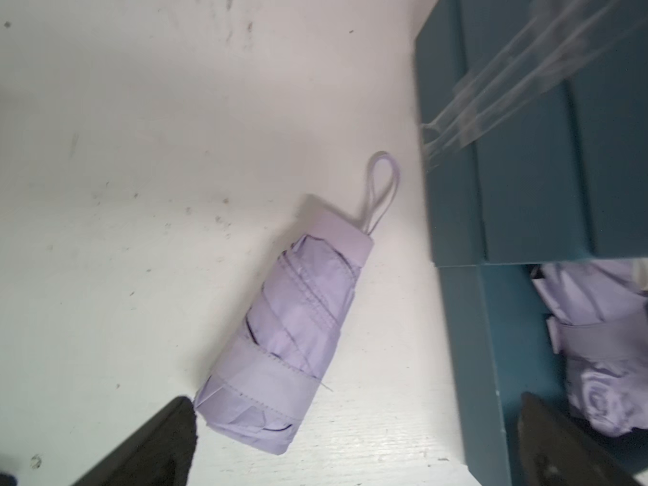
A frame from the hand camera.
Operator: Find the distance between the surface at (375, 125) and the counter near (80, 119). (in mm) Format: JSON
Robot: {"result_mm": 230}
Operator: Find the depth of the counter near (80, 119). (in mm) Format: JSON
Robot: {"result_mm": 259}
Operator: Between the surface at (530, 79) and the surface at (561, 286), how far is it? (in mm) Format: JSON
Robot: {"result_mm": 181}
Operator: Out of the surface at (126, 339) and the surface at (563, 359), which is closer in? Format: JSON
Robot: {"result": "surface at (126, 339)"}
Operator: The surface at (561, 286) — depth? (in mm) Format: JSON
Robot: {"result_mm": 260}
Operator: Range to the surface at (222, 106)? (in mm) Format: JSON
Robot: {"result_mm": 274}
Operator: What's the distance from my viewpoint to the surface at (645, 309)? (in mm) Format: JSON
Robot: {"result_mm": 255}
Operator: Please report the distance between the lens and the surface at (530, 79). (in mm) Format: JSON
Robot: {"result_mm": 161}
